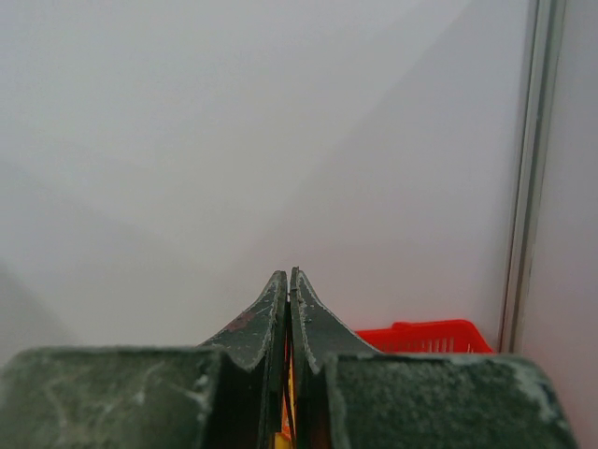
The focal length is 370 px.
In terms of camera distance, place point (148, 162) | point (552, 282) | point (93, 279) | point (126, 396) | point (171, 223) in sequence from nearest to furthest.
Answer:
point (126, 396), point (552, 282), point (148, 162), point (171, 223), point (93, 279)

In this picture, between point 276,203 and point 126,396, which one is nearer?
point 126,396

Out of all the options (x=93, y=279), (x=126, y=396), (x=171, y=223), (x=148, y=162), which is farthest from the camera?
(x=93, y=279)

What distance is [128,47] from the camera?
593 mm

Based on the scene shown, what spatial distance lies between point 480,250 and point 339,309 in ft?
0.96

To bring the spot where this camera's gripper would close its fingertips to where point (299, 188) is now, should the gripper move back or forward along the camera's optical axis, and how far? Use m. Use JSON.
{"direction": "forward", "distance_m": 0.517}

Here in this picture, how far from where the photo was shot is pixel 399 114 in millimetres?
604

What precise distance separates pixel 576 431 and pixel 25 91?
1050 mm

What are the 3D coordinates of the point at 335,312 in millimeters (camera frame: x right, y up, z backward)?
(77, -178, -765)

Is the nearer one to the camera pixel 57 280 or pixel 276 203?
pixel 276 203

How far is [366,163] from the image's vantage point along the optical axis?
640mm

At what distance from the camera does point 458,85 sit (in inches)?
22.82

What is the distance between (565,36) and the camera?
1.710 feet

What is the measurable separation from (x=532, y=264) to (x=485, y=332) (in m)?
0.19

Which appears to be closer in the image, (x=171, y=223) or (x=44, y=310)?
(x=171, y=223)

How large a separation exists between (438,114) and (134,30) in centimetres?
51.2

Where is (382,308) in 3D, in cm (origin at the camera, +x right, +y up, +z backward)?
(17.3, -16.6, -75.4)

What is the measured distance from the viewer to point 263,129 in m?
0.63

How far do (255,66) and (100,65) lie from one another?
0.26 m

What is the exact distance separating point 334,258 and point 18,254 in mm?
658

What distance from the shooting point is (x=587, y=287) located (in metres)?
0.51

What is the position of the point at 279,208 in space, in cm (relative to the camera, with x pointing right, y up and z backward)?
(-3.5, 3.6, -68.4)

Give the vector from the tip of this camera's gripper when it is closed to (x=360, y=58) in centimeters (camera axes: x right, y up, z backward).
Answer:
(10.1, 28.7, -42.7)

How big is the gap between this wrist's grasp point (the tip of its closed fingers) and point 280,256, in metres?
0.58

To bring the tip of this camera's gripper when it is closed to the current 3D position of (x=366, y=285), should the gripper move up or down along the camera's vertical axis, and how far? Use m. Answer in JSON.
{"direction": "down", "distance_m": 0.097}

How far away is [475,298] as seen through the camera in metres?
0.73

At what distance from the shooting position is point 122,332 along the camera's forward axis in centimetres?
81.9
